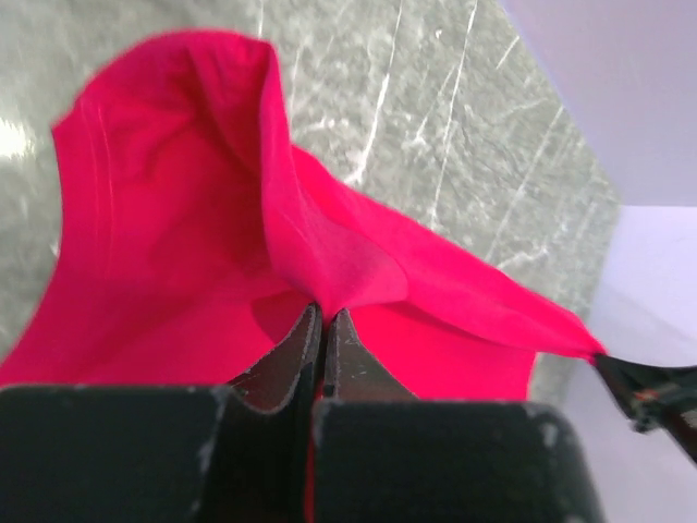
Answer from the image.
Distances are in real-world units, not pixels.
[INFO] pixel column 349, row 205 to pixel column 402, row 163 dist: 90 millimeters
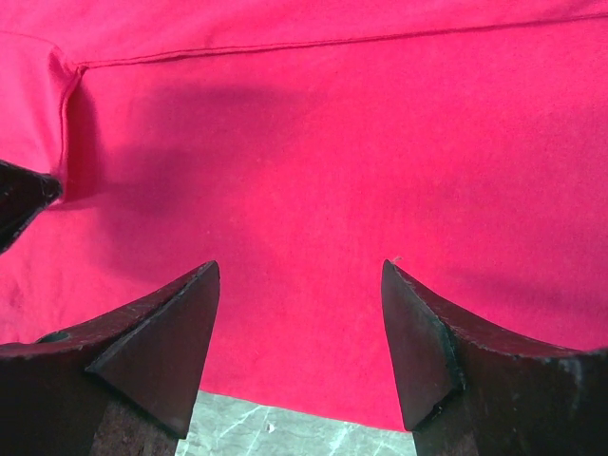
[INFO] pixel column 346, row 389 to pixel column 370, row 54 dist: 218 millimeters
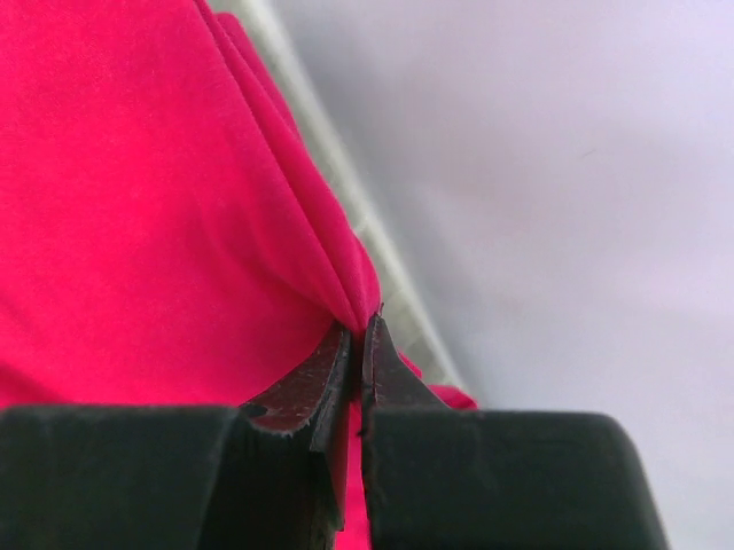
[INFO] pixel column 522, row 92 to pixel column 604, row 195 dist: 47 millimeters
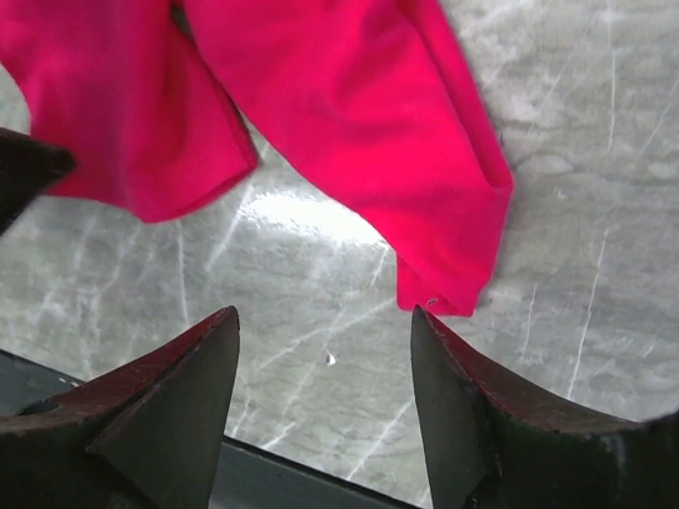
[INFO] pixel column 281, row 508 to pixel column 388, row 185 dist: 213 millimeters
